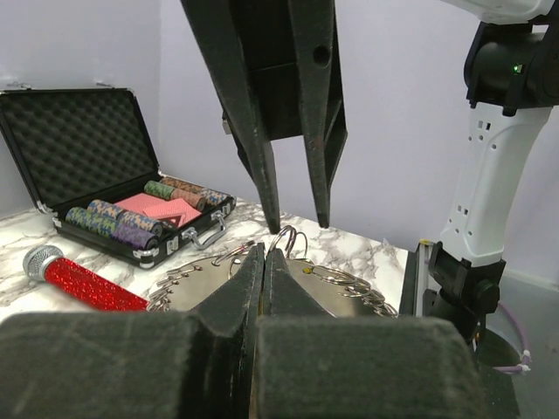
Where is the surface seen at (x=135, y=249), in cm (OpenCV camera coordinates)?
(-23.0, 5.6, 53.6)

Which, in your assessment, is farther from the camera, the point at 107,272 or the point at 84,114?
the point at 84,114

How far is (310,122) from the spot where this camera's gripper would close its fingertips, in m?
0.067

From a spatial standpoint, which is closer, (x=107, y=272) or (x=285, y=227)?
(x=107, y=272)

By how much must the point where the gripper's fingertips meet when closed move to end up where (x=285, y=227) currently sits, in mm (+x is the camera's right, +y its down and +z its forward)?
(13, 11, 590)

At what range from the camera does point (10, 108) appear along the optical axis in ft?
1.813

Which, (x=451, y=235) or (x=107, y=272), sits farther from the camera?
(x=107, y=272)

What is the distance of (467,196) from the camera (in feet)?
1.337

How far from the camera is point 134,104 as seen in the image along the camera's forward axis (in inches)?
30.95

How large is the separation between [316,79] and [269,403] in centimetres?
15.4

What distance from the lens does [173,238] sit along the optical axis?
22.75 inches

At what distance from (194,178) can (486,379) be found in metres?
0.797

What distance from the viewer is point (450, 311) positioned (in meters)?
0.481

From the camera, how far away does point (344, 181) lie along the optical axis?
0.808 metres

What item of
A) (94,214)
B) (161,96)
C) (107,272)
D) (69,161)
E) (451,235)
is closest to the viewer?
(451,235)

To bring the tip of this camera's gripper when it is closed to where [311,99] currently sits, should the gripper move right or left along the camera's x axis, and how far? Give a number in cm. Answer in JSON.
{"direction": "right", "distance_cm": 2.0}

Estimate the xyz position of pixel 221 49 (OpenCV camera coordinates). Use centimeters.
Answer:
(-2.9, -7.8, 16.1)

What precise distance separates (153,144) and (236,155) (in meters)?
0.252

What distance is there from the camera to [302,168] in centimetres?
82.5

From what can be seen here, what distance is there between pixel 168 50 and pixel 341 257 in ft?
2.190

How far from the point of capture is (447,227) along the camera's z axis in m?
0.450

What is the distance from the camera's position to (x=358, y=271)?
643mm

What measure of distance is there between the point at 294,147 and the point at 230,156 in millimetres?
185

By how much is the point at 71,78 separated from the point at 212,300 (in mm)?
774

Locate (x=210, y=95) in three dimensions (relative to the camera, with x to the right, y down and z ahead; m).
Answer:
(-0.180, -0.296, 0.855)

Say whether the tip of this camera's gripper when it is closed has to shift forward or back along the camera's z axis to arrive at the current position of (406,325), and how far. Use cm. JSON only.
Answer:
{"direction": "back", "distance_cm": 11.6}

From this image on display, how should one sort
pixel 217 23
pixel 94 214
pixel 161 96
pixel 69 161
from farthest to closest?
pixel 161 96 → pixel 69 161 → pixel 94 214 → pixel 217 23
